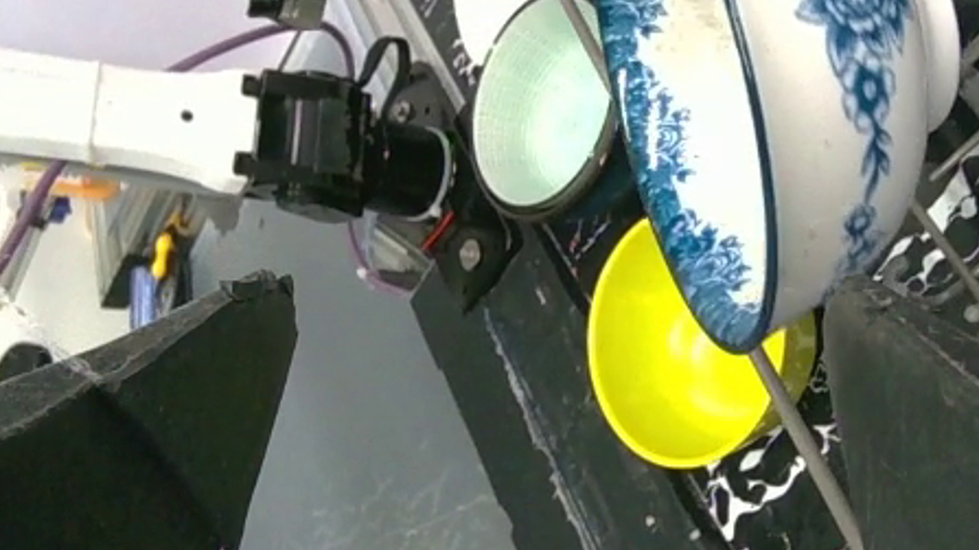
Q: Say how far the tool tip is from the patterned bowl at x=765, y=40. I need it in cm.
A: about 5.2 cm
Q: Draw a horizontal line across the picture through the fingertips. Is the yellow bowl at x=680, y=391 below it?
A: yes
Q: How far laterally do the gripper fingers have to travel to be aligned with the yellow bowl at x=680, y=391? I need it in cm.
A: right: 4.6 cm
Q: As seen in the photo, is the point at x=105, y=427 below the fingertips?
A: yes
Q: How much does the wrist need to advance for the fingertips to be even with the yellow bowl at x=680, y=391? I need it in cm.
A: about 12.4 cm
